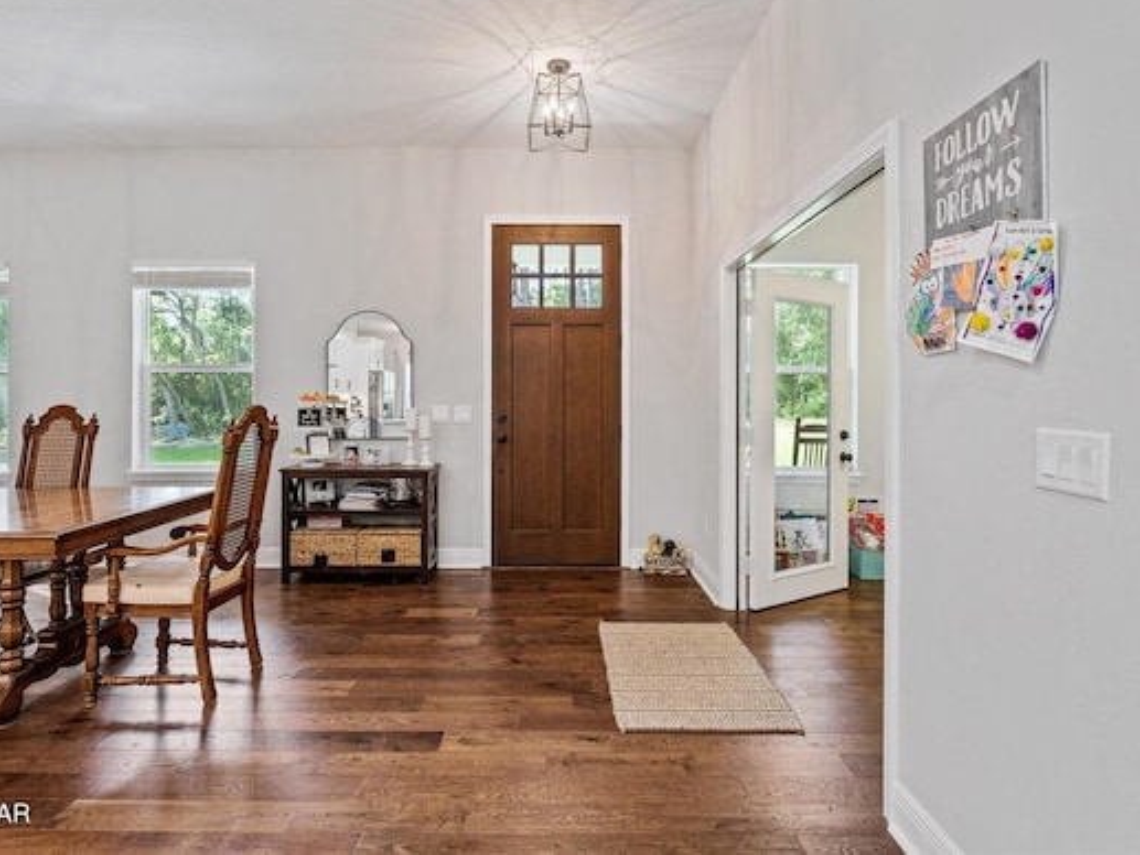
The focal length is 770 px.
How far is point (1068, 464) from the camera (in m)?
1.377
